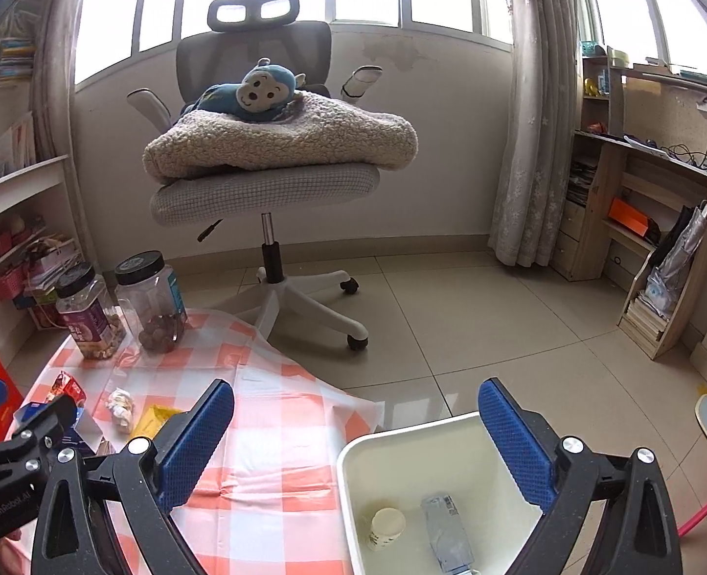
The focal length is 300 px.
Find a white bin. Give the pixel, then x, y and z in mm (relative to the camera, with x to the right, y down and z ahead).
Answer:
(358, 474), at (5, 232, 325)

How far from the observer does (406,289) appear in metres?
1.142

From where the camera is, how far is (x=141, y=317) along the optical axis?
1.359 ft

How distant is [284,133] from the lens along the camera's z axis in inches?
18.85

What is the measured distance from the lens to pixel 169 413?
32.7cm

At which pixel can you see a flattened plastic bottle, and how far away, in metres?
[448, 540], 0.351 metres

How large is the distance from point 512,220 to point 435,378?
0.802m

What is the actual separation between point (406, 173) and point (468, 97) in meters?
0.485

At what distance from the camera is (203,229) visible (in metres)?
1.226

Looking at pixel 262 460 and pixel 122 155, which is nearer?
pixel 262 460

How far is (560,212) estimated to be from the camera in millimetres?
1117

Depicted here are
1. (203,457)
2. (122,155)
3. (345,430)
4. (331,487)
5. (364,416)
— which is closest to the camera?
(203,457)

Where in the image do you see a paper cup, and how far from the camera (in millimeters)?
(386,528), 361 millimeters

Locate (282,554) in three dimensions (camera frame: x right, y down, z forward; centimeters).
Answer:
(-6.9, 25.2, 19.7)

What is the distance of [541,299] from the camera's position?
1.071 m

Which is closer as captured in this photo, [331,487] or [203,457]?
[203,457]

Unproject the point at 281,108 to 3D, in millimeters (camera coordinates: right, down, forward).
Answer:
(-159, -393, 566)

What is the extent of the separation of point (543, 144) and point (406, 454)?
1230 mm

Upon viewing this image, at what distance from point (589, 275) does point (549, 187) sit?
0.546 meters

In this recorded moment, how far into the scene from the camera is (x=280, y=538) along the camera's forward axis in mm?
212
